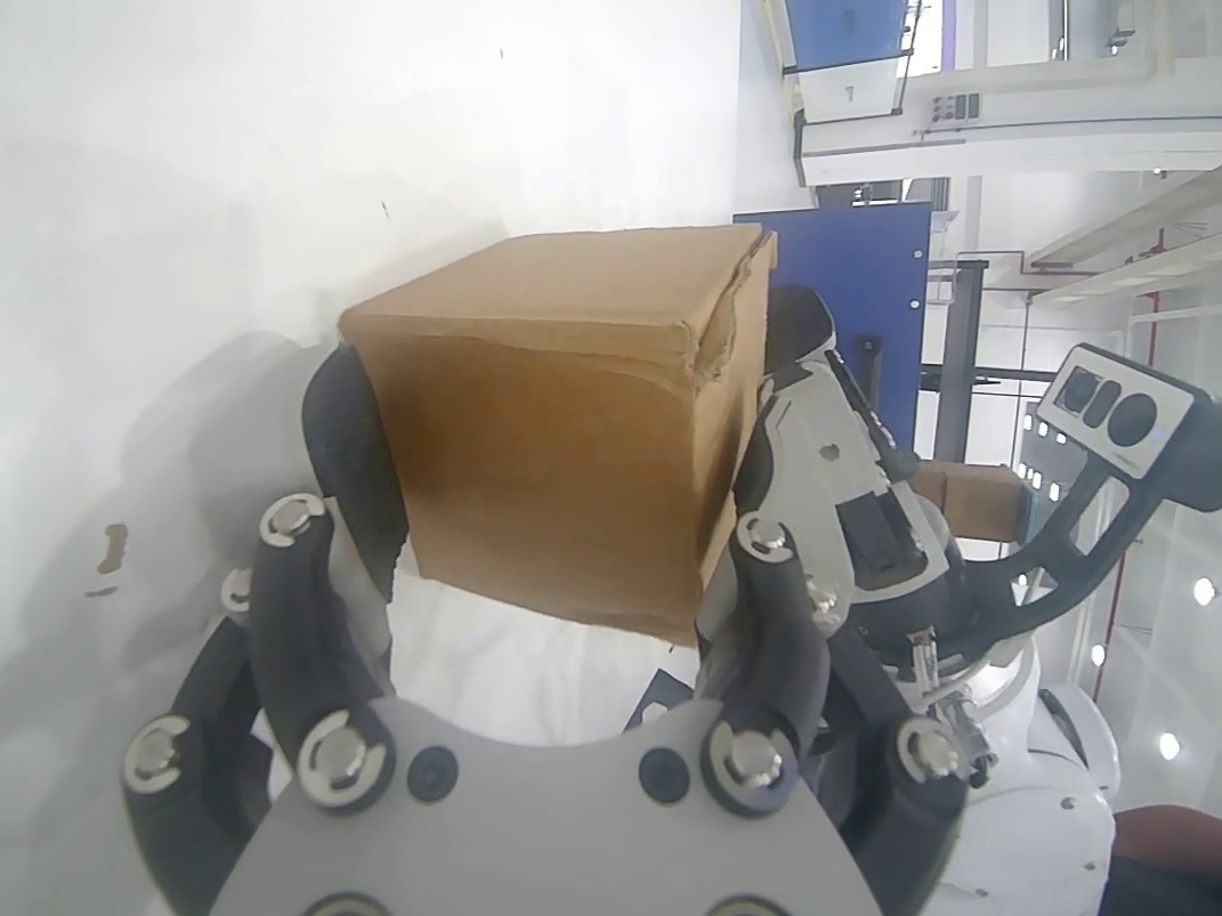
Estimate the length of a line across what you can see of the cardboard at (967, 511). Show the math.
Physical span ≈ 9.3 cm
Endpoints: (966, 537), (971, 465)
Apparent span = √((971 - 966)² + (537 - 465)²) = 72 px
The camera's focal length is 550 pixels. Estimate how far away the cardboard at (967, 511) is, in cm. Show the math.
Distance from the camera = focal length × physical span / apparent span = 550 × 9.3 / 72 = 71.0 cm
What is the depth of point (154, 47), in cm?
8.8
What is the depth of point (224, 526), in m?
0.10
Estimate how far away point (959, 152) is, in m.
4.48
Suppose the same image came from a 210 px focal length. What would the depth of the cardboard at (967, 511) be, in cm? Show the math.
Distance from the camera = focal length × physical span / apparent span = 210 × 9.3 / 72 = 27.1 cm
